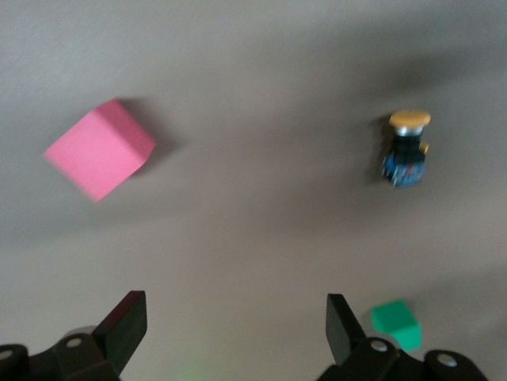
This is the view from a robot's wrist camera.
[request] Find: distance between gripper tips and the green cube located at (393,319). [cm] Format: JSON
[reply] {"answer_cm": 36.9}
